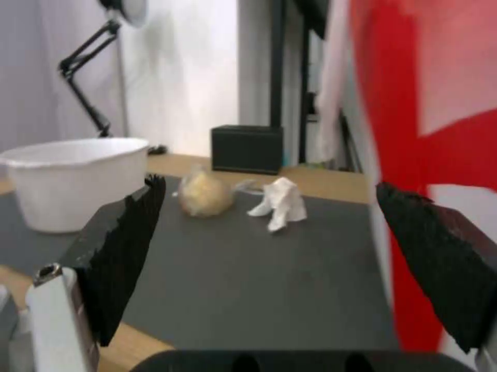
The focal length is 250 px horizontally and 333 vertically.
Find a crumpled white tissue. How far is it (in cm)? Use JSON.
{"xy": [279, 203], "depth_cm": 41.9}
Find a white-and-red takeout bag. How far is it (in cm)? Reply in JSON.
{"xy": [429, 103], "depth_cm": 13.5}
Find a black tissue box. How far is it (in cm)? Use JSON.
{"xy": [247, 148], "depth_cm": 70.7}
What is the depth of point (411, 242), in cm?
10.2
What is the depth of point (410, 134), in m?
0.149
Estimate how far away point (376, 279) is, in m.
0.326
